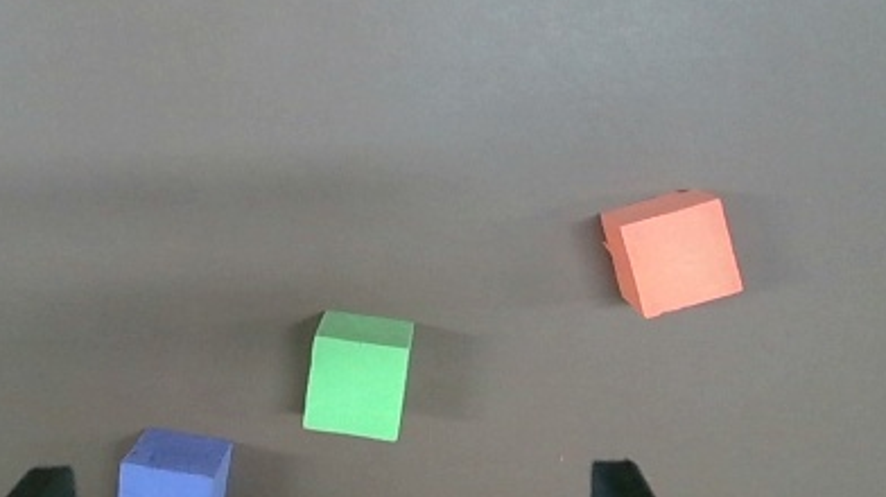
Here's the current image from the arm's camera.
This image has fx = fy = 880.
- If this shot were displayed unmirrored, unlike a selfie preview, is the green cube @ (360, 351) on the left or right of the orange cube @ (672, 254)?
- left
- When shrinking the frame from the left edge only, which survives the crop longest, the orange cube @ (672, 254) or the green cube @ (360, 351)?
- the orange cube
- If the camera pans steadily, which direction, right or left, keeps the blue block @ (175, 471) in view the longest?
- left
